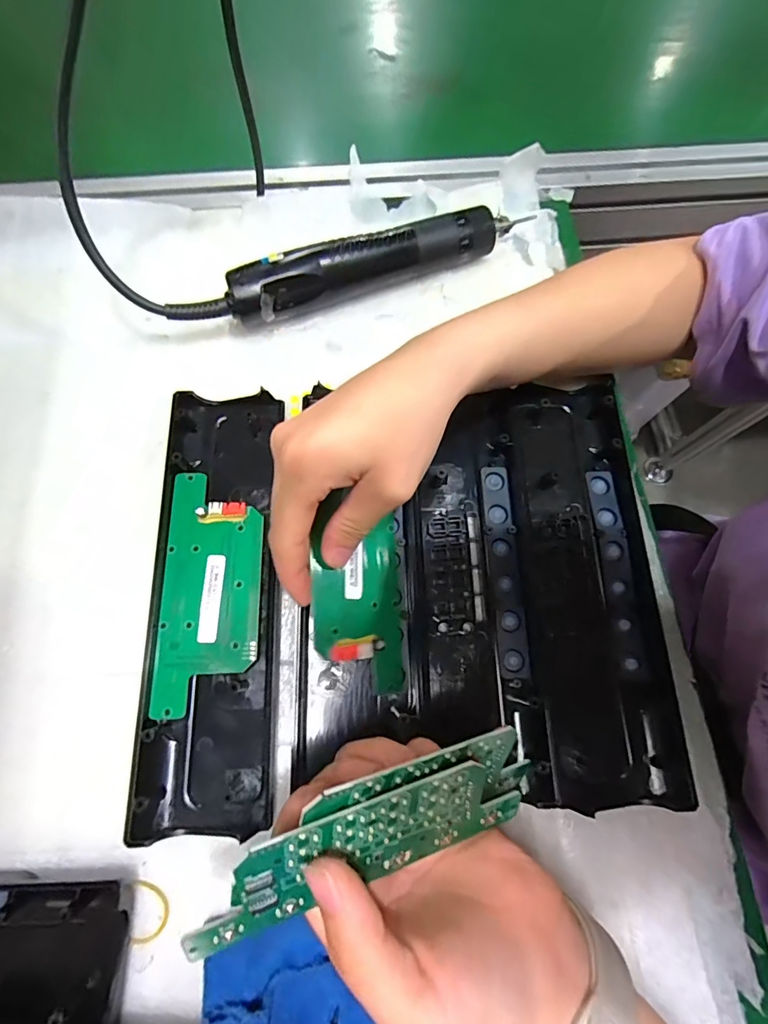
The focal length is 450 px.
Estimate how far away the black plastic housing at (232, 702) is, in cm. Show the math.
Edge pixels: (206, 400), (195, 834)
Real size across the line of sight ≈ 25.2 cm
Size in pixels = sqrt((206 - 195)^2 + (834 - 400)^2) = 434 px
Distance = focal length * real size / size in pixels = 450 * 25.2 / 434 = 26.1 cm
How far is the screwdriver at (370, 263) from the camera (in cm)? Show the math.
Edge pixels: (228, 307), (516, 222)
Real size across the line of sight ≈ 21.5 cm
Size in pixels = sqrt((516 - 228)^2 + (307 - 222)^2) = 300 px
Distance = focal length * real size / size in pixels = 450 * 21.5 / 300 = 32.2 cm
